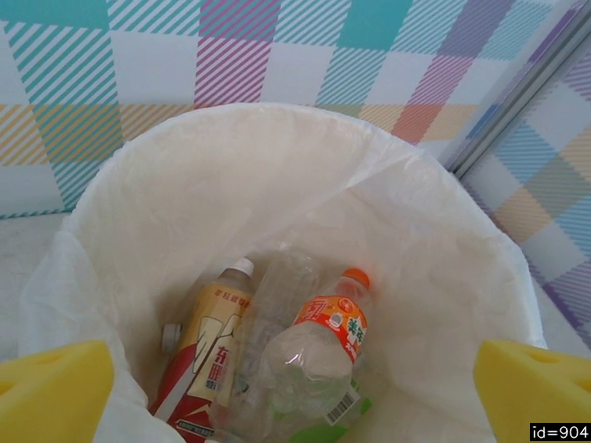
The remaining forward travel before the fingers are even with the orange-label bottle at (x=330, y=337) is 0.132 metres.
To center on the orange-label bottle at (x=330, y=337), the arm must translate right.
